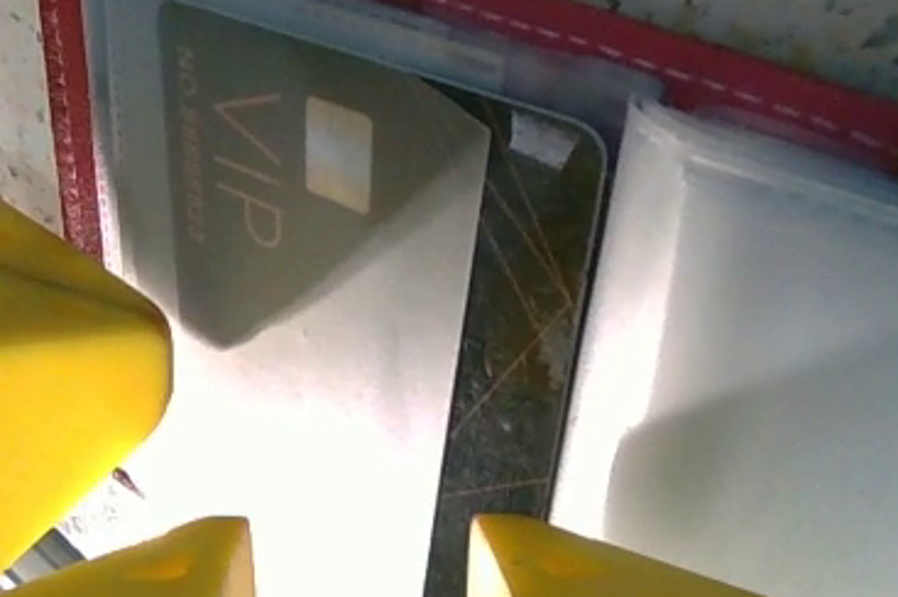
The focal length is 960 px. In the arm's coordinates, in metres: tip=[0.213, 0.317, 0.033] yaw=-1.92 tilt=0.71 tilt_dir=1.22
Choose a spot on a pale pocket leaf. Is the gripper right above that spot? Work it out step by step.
Pale pocket leaf: pixel (833, 348)
Where the gripper would land: (479, 454)
Gap right in the picture ~ 0.033 m
Gap up in the picture ~ 0.030 m
Picture right, in the arm's axes = (cos(yaw), sin(yaw)) = (cos(-1.92), sin(-1.92)) = (-0.342, -0.940)
Picture up, in the arm's axes = (-sin(yaw), cos(yaw)) = (0.940, -0.342)
Move = gap right * picture right + gap up * picture up = 0.033 * (-0.342, -0.940) + 0.030 * (0.940, -0.342) = (0.017, -0.041) m
Goal = tip + move = (0.213, 0.317) + (0.017, -0.041) = (0.230, 0.276) m
Distance to move = sqrt(0.017**2 + (-0.041)**2) = 0.044 m
Lined up (within 0.02 m)? 0.044 >= 0.02, so no
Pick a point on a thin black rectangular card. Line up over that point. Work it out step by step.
Thin black rectangular card: pixel (297, 201)
Where the gripper would land: (479, 454)
Gap right in the picture ~ -0.027 m
Gap up in the picture ~ 0.023 m
Picture right, in the arm's axes = (cos(yaw), sin(yaw)) = (cos(-1.92), sin(-1.92)) = (-0.342, -0.940)
Picture up, in the arm's axes = (-sin(yaw), cos(yaw)) = (0.940, -0.342)
Move = gap right * picture right + gap up * picture up = -0.027 * (-0.342, -0.940) + 0.023 * (0.940, -0.342) = (0.031, 0.018) m
Goal = tip + move = (0.213, 0.317) + (0.031, 0.018) = (0.244, 0.335) m
Distance to move = sqrt(0.031**2 + 0.018**2) = 0.036 m
Lined up already (within 0.02 m)? 0.036 >= 0.02, so no
